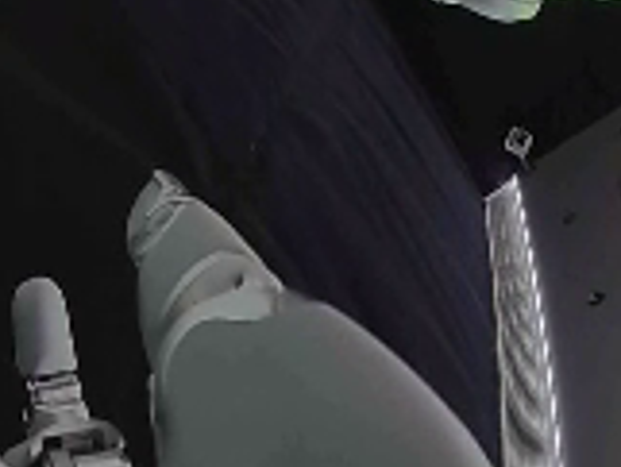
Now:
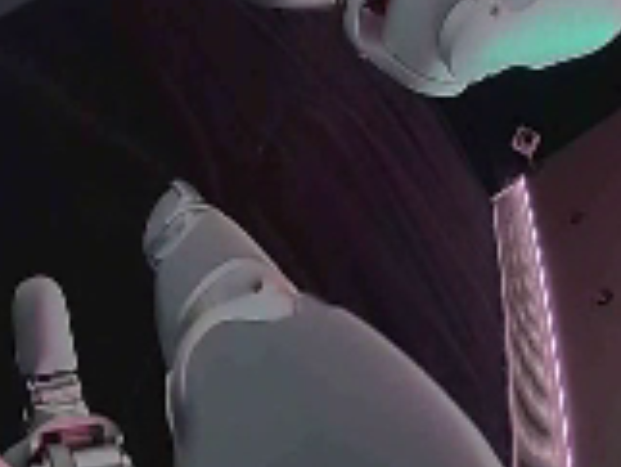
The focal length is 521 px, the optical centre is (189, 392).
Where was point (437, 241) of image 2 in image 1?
[429, 241]
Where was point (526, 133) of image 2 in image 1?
[518, 134]
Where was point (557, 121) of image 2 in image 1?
[549, 122]
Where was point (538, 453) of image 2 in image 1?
[530, 455]
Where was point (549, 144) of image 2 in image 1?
[542, 145]
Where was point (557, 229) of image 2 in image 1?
[549, 230]
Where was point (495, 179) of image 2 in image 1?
[488, 179]
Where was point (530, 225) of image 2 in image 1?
[522, 226]
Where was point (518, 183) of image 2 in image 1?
[511, 183]
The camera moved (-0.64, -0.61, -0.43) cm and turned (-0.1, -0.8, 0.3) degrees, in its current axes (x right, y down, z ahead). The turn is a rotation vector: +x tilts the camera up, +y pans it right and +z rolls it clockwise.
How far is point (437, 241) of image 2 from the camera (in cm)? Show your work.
Match in image 1: (429, 241)
Lens distortion: too large to triangulate
Estimated depth: about 167.6 cm
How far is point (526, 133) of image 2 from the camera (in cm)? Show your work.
Match in image 1: (518, 134)
Lens distortion: too large to triangulate
Estimated depth: about 219.2 cm
